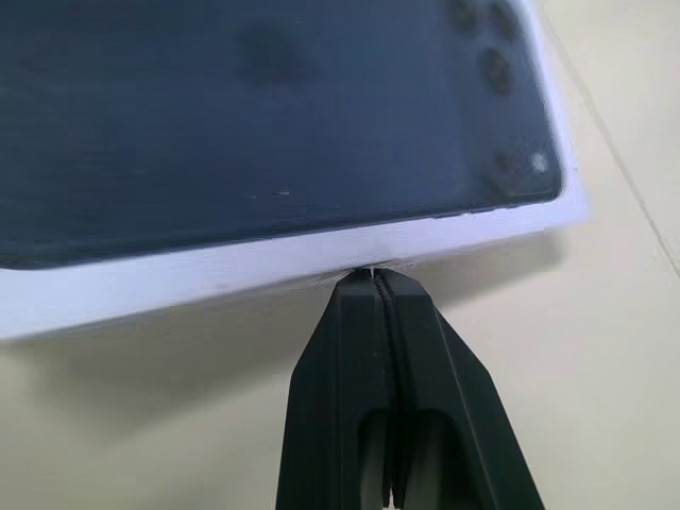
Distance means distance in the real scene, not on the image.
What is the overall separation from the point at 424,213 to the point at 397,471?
2.51 inches

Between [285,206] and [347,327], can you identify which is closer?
[347,327]

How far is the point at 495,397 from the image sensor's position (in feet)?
0.208

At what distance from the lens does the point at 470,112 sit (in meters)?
0.128

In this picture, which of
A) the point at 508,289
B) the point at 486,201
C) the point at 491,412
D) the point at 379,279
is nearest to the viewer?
the point at 491,412

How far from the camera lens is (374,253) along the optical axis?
0.096m

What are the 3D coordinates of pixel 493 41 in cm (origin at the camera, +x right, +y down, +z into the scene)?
(5.2, -7.0, 13.6)

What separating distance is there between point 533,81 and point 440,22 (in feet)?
0.137

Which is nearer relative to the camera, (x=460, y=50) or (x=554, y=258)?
(x=460, y=50)

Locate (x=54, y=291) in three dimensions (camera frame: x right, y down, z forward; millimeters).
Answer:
(-47, 6, 70)

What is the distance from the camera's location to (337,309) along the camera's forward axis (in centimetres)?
7.4

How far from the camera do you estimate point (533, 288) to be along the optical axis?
6.65 inches

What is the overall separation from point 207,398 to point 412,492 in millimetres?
59

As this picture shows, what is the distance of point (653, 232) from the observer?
0.215m

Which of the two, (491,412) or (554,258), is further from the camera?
(554,258)

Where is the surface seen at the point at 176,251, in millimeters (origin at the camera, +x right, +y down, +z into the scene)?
(-30, -1, 79)

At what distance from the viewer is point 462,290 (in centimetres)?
15.3

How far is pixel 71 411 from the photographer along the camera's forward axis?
9.8cm

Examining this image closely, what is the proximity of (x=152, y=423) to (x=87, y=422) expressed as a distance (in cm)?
1.4

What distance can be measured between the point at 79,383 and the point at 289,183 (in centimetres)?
6.9

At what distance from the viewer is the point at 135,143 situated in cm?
8.2

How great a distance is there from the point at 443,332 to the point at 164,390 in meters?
0.072

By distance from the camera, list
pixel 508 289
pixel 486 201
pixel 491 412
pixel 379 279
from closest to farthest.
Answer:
pixel 491 412 < pixel 379 279 < pixel 486 201 < pixel 508 289
